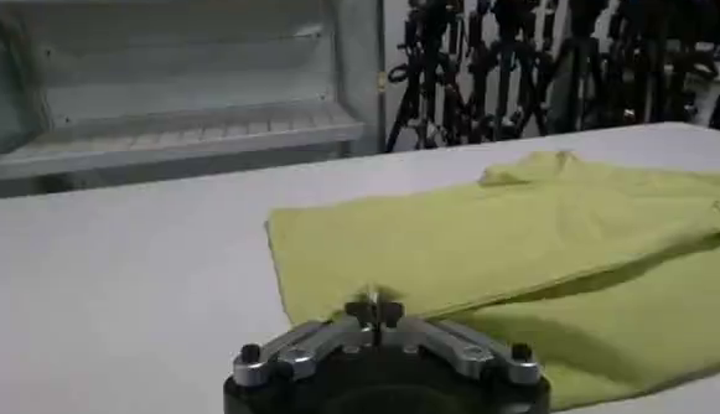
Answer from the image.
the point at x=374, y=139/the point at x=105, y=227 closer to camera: The point at x=105, y=227.
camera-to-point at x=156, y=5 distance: 116.9 centimetres.
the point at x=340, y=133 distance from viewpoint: 103.6 centimetres.
